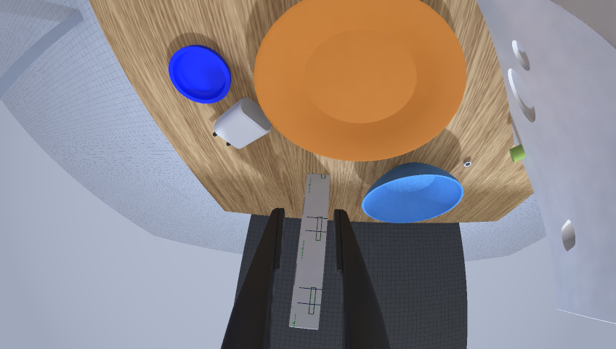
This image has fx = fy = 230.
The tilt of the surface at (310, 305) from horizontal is 90°.
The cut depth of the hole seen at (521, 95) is 0.3 centimetres.
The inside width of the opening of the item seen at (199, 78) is 5.1 centimetres.
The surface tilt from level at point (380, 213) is 60°.
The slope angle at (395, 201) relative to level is 45°.
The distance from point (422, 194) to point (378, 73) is 20.0 centimetres.
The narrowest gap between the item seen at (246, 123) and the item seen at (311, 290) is 9.1 centimetres.
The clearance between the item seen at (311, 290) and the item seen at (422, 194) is 4.0 centimetres.
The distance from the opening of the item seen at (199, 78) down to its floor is 0.7 centimetres.
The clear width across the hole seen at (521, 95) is 4.3 centimetres.
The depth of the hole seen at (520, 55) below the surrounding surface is 0.4 centimetres.
